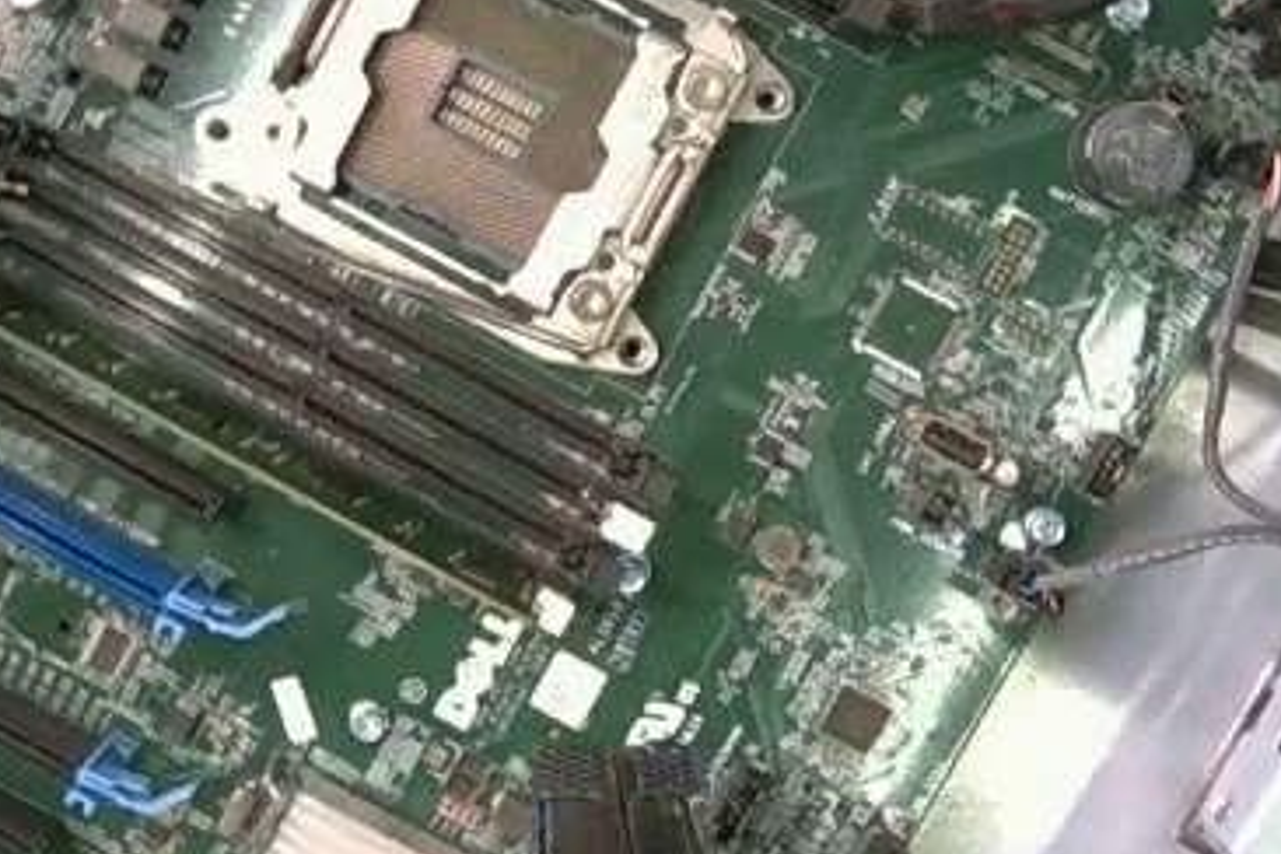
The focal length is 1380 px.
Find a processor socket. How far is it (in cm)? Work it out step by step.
Pixel: (488, 124)
Endpoints: (304, 19), (683, 208)
Size in pixels = sqrt((683 - 304)^2 + (208 - 19)^2) = 424 px
Actual size ≈ 8.4 cm
Depth = focal length * actual size / size in pixels = 1380 * 8.4 / 424 = 27.3 cm
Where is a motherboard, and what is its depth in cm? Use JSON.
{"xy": [365, 281], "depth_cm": 28.0}
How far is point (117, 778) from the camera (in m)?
0.28
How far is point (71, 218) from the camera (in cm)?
28.2
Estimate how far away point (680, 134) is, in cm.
26.9
